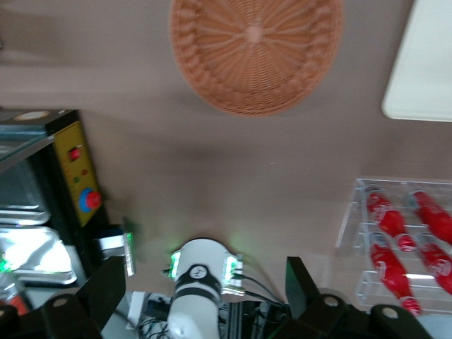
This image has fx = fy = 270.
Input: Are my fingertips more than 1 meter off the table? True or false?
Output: false
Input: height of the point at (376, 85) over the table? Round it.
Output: approximately 0.00 meters
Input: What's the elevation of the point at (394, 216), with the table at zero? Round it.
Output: approximately 0.12 meters
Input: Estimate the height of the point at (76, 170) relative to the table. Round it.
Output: approximately 0.07 meters
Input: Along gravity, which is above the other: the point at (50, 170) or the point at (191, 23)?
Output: the point at (50, 170)
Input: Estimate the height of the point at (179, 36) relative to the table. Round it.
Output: approximately 0.04 meters
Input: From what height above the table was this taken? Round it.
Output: approximately 0.58 meters
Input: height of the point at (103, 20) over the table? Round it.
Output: approximately 0.00 meters
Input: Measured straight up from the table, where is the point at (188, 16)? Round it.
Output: approximately 0.03 meters
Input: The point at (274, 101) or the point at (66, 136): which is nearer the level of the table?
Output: the point at (274, 101)
